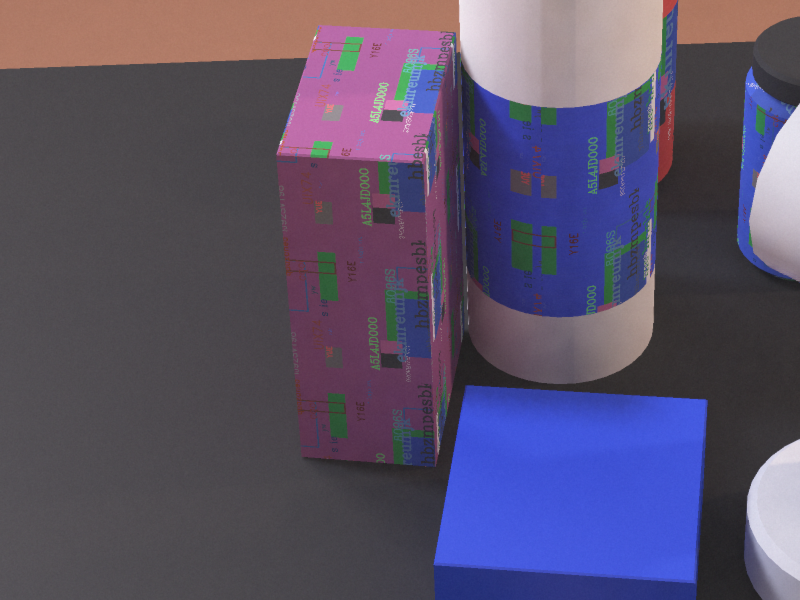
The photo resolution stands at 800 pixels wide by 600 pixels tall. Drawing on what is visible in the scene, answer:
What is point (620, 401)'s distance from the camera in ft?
3.596

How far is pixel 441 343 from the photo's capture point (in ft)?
3.736

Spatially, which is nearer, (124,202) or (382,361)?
(382,361)

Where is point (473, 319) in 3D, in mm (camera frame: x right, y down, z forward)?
(34, 9, 1203)

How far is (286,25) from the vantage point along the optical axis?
2790 mm

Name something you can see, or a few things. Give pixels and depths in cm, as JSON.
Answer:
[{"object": "box", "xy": [374, 242], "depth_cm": 107.2}]

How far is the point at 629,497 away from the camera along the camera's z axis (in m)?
1.050

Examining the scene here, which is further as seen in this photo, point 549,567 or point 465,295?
point 465,295

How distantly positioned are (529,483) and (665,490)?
5.6 cm

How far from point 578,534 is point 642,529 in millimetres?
26

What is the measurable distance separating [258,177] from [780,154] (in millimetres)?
422

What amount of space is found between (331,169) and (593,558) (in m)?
0.191

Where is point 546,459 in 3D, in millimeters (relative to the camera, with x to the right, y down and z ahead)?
(61, 66, 1069)

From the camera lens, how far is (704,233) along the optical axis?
4.179 feet

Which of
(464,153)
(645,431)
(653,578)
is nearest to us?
(653,578)

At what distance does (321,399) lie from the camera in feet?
3.714

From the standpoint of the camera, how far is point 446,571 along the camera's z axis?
1.026m

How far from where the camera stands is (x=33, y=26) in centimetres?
280.8
